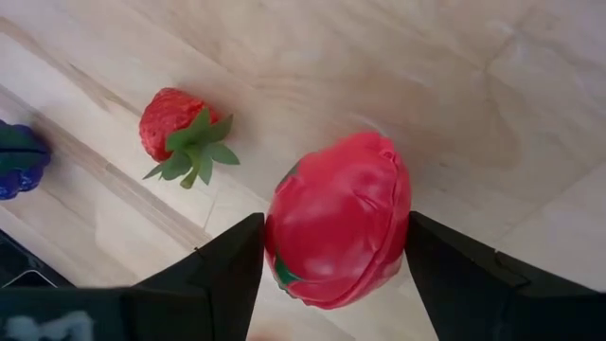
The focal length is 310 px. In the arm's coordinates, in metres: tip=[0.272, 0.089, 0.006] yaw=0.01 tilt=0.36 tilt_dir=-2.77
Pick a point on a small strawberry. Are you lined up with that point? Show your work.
Small strawberry: at (175, 128)
Where the gripper would land: (333, 224)
Gap right in the picture ~ -0.064 m
Gap up in the picture ~ 0.028 m
Picture right, in the arm's axes = (cos(yaw), sin(yaw)) = (cos(0.01), sin(0.01)) = (1.000, 0.010)
Picture up, in the arm's axes = (-sin(yaw), cos(yaw)) = (-0.010, 1.000)
Move = gap right * picture right + gap up * picture up = -0.064 * (1.000, 0.010) + 0.028 * (-0.010, 1.000) = (-0.064, 0.027) m
New position = tip + move = (0.272, 0.089) + (-0.064, 0.027) = (0.208, 0.116) m
Length of the move = sqrt((-0.064)**2 + 0.027**2) = 0.069 m
Lined up (within 0.02 m)? 0.069 >= 0.02, so no
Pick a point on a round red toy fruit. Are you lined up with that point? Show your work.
Round red toy fruit: at (342, 232)
Where the gripper would land: (333, 224)
Gap right in the picture ~ 0.006 m
Gap up in the picture ~ 0.011 m (measured parallel to the ground, though from here the point appears below the landing spot)
Picture right, in the arm's axes = (cos(yaw), sin(yaw)) = (cos(0.01), sin(0.01)) = (1.000, 0.010)
Picture up, in the arm's axes = (-sin(yaw), cos(yaw)) = (-0.010, 1.000)
Move = gap right * picture right + gap up * picture up = 0.006 * (1.000, 0.010) + 0.011 * (-0.010, 1.000) = (0.006, 0.011) m
New position = tip + move = (0.272, 0.089) + (0.006, 0.011) = (0.278, 0.100) m
Length of the move = sqrt(0.006**2 + 0.011**2) = 0.013 m
Lined up (within 0.02 m)? 0.013 < 0.02, so yes
